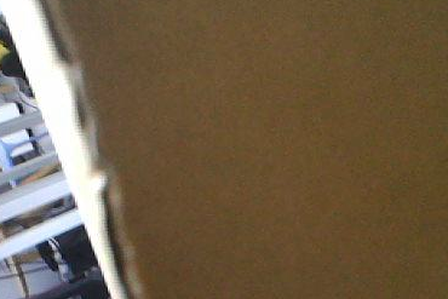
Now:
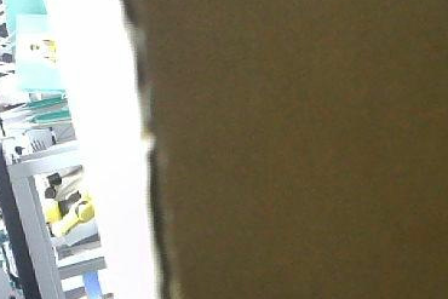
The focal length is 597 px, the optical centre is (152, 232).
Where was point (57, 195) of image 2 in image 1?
out of view
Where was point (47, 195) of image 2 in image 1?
out of view
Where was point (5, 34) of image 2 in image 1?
out of view
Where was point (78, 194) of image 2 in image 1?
out of view
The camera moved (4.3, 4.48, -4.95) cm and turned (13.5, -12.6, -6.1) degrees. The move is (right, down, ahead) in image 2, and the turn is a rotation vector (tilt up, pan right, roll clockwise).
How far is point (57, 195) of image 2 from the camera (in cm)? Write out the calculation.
In image 1: out of view, so can't triangulate
Estimated depth ≈ 365.0 cm
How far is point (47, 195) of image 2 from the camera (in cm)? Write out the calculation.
In image 1: out of view, so can't triangulate
Estimated depth ≈ 367.7 cm
